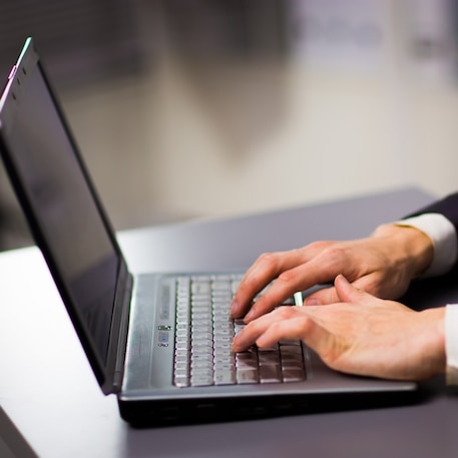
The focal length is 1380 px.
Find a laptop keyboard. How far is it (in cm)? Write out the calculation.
Position in the image: (217, 338)
Endpoints: (176, 303), (299, 381)
Apparent size = √((299 − 176)² + (381 − 303)²) = 146 px
True size ≈ 13.3 cm
Depth = focal length × true size ÷ apparent size = 1380 × 13.3 ÷ 146 = 125.7 cm
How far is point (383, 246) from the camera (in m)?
1.436
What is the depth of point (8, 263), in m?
1.604
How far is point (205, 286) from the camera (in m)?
1.422
